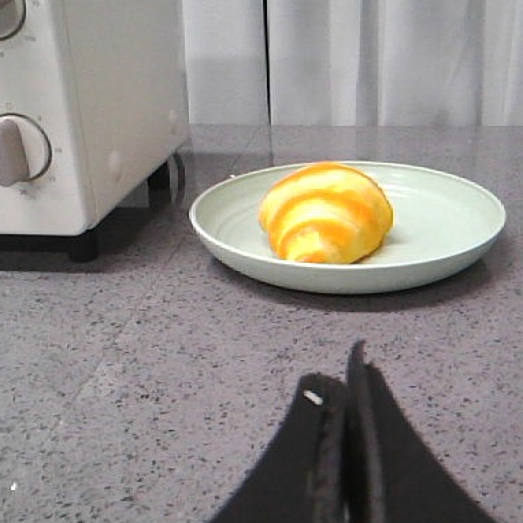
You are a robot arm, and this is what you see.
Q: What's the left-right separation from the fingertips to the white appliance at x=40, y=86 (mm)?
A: Left: 154 millimetres
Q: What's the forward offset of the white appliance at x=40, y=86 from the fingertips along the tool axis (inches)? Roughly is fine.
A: 10 inches
